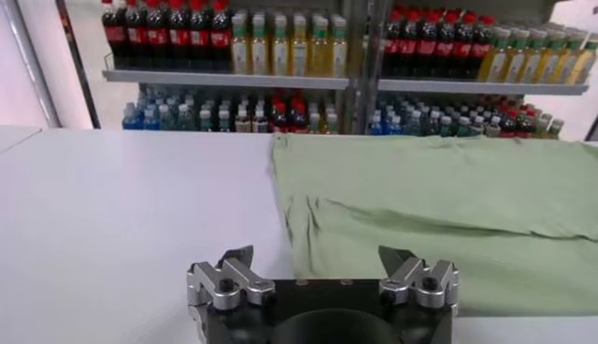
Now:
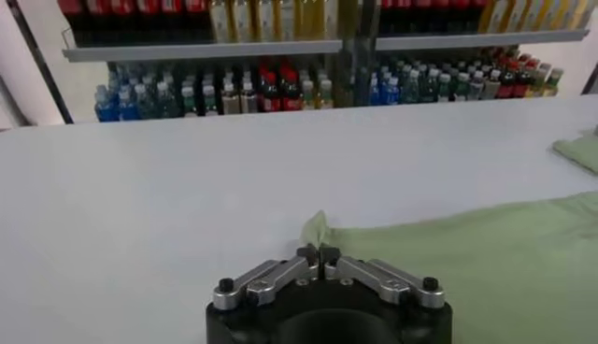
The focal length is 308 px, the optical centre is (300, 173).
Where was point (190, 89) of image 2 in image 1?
[207, 112]
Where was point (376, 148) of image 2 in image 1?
[340, 167]
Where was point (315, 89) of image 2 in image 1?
[322, 121]
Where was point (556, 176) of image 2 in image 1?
[488, 202]
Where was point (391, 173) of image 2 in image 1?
[346, 187]
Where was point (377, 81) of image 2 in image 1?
[381, 118]
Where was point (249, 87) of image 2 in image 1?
[260, 114]
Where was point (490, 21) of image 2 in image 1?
[489, 72]
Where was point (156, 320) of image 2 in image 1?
[133, 268]
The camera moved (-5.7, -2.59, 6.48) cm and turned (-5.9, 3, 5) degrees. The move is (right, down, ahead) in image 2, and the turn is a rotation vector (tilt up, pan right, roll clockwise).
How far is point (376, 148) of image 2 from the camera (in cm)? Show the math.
Match in image 1: (340, 167)
Lens distortion: small
Corrected for the turn = (340, 167) rotated by (5.9, -3, -5) degrees = (322, 132)
Parallax in x = 322 - 376 = -54 px
Pixels from centre = 322 - 300 = 22 px
Depth = (focal length * move right - pixels from centre * move ahead) / parallax = (308 * (-5.7) - 22 * 6.48) / (-54) = (-1755.6 - 142.56) / (-54) = -1898.16 / (-54) = 35.2 cm
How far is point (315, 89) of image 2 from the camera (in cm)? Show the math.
Match in image 1: (322, 121)
Lens distortion: small
Corrected for the turn = (322, 121) rotated by (5.9, -3, -5) degrees = (300, 87)
Parallax in x = 300 - 315 = -15 px
Pixels from centre = 300 - 300 = 0 px
Depth = (focal length * move right - pixels from centre * move ahead) / parallax = (308 * (-5.7) - 0 * 6.48) / (-15) = (-1755.6 - 0) / (-15) = -1755.6 / (-15) = 117.0 cm
